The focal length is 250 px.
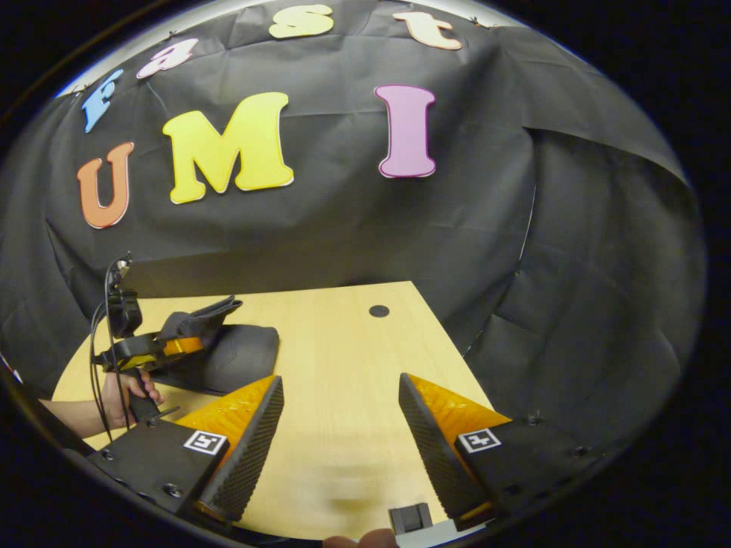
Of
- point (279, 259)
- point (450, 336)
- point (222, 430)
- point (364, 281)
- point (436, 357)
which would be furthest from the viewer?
point (450, 336)

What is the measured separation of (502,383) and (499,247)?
2.316 feet

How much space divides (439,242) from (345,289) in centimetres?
34.1

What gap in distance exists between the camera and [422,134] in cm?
54.0

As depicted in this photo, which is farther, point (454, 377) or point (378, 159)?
point (378, 159)

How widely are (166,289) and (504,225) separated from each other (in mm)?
1175

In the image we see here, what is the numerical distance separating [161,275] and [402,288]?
0.810 metres

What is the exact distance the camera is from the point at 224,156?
0.496 metres

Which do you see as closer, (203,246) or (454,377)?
(454,377)

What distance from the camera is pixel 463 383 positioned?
420mm

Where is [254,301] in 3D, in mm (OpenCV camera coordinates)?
(-337, 93, 693)

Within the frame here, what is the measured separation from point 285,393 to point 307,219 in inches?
18.70

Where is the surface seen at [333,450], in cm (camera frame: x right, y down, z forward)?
(-4.1, 32.2, 29.7)

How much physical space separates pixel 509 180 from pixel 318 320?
2.490ft

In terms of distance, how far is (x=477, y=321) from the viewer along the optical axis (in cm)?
92.0

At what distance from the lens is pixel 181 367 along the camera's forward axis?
0.389m

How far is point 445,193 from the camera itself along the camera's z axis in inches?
25.70

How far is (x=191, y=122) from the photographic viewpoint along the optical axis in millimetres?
423

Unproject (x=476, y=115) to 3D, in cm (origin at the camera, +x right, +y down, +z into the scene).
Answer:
(34.9, -53.7, 53.2)

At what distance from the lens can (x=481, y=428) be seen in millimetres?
80

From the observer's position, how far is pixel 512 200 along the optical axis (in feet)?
2.170

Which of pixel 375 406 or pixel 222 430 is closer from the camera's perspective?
pixel 222 430

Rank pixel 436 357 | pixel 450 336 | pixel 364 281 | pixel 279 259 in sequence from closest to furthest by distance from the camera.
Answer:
pixel 436 357
pixel 279 259
pixel 364 281
pixel 450 336
